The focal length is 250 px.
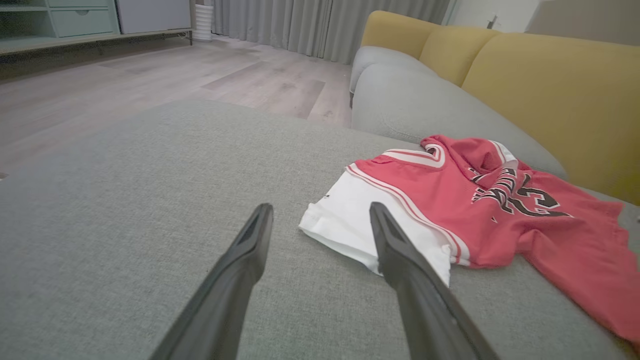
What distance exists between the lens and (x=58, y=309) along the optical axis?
0.466 ft

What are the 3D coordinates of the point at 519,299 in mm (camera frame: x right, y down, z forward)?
(168, 92, 198)

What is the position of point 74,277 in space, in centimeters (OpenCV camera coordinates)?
(-16.7, 5.9, 15.7)

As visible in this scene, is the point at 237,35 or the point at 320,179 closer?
the point at 320,179

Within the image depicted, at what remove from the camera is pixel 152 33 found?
1949mm

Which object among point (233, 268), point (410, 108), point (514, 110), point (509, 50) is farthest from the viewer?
point (509, 50)

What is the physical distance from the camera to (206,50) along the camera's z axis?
2452mm

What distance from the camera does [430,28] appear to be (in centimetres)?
232.0

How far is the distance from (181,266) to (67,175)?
173 mm

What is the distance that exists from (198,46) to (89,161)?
2905mm

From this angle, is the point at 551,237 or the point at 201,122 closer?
the point at 551,237

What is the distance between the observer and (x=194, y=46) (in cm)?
248.2

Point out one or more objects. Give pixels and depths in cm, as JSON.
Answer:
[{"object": "white sleeve", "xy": [365, 235], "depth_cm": 21.3}]

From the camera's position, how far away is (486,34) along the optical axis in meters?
1.391

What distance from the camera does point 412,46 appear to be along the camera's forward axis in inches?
94.75

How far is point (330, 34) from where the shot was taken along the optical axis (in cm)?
323.0

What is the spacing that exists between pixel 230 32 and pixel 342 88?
7.459 feet

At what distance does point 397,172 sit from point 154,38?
124.45 inches
